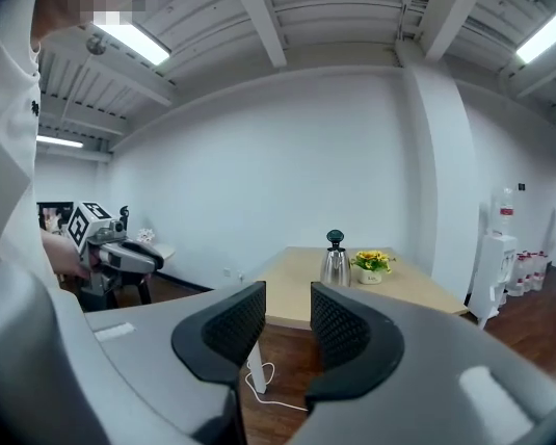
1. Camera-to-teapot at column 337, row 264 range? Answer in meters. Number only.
0.70
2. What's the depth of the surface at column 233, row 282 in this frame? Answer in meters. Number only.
1.88
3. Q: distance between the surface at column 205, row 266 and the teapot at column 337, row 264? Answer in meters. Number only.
1.84
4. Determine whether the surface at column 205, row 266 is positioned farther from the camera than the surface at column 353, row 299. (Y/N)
Y
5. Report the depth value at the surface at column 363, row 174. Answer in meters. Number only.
1.31
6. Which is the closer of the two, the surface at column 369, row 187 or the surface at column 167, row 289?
surface at column 369, row 187
